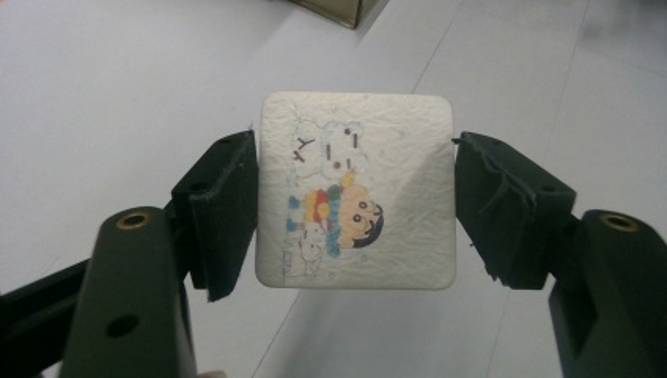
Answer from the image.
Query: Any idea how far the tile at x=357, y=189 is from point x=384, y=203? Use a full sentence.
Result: A string stretched from the tile at x=357, y=189 to point x=384, y=203 would measure 0.008 m.
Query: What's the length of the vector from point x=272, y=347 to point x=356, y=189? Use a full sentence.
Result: The real-world distance between point x=272, y=347 and point x=356, y=189 is approximately 0.100 m.
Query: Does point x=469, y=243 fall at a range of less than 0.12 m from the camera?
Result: No
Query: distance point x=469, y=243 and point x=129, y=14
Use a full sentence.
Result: Between point x=469, y=243 and point x=129, y=14, the distance is 0.287 m.
